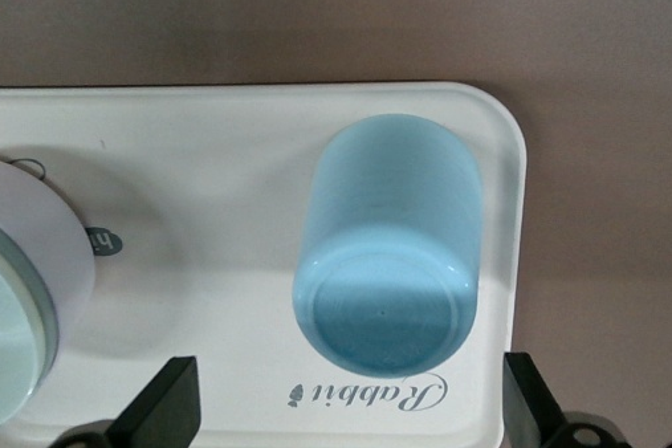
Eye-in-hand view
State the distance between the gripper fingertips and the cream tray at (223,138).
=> 114 mm.
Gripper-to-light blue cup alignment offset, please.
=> Right by 12 mm, then up by 44 mm.
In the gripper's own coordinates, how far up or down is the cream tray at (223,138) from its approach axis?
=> Up by 71 mm.
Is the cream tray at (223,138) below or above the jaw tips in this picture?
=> Above.
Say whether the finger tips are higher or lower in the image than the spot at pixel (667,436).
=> Higher.
